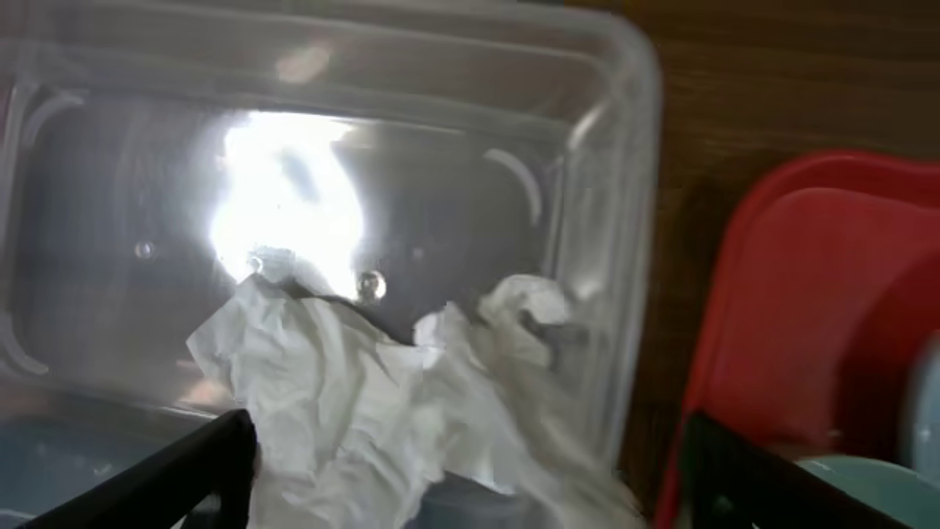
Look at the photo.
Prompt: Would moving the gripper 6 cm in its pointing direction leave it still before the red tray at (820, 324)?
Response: yep

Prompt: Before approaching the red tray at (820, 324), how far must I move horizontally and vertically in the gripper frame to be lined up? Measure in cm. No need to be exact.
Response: right by 16 cm / down by 5 cm

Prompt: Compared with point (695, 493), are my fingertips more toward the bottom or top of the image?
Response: top

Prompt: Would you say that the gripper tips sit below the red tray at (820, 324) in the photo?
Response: yep

